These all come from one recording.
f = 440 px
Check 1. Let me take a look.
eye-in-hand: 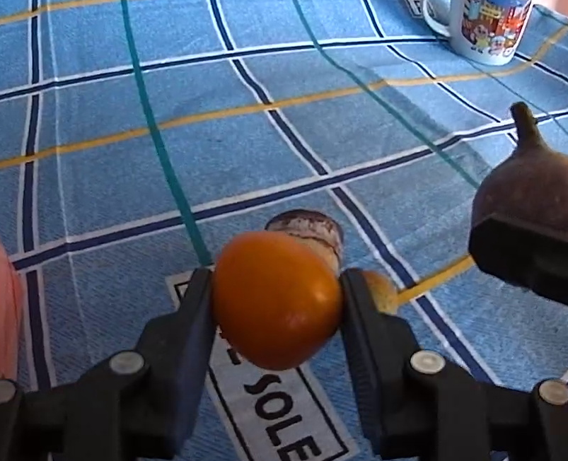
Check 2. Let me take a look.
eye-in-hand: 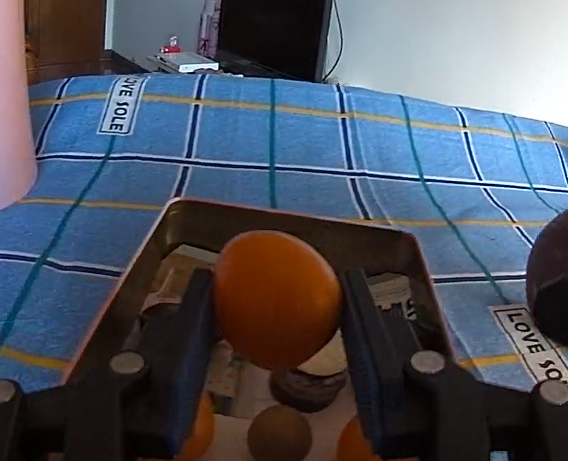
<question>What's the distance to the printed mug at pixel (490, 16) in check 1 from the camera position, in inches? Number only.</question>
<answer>13.5</answer>
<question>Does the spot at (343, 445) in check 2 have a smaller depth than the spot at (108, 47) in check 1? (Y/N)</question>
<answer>Y</answer>
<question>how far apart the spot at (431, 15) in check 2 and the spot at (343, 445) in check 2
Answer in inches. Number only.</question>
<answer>61.0</answer>
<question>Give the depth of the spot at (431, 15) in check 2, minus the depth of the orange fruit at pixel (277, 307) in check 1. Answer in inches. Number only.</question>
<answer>49.0</answer>
